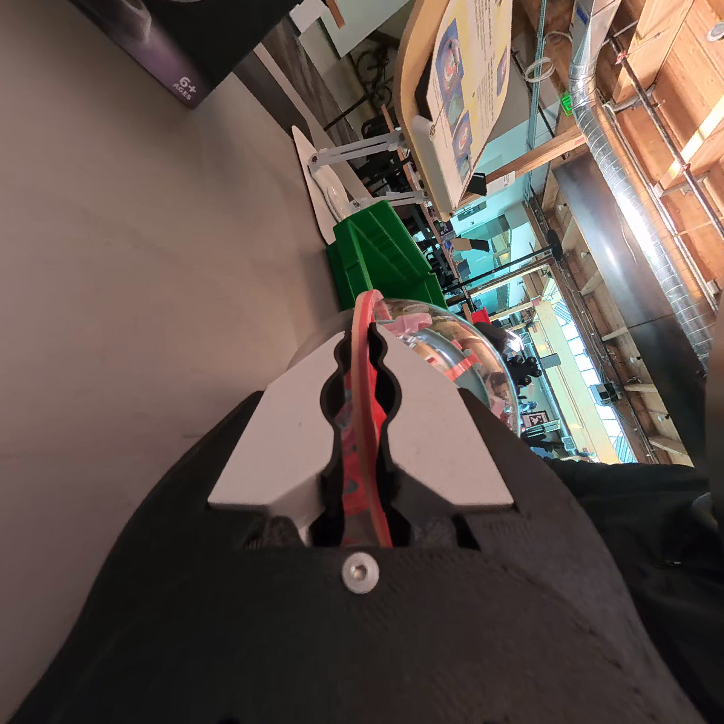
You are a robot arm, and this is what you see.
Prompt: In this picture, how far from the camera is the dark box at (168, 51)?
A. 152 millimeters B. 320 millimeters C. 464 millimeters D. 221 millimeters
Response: D.

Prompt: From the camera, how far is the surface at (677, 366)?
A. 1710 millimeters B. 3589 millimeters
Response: B.

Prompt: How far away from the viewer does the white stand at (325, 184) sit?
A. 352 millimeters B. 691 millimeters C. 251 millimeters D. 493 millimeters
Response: D.

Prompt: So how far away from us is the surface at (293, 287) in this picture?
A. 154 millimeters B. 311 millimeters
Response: B.

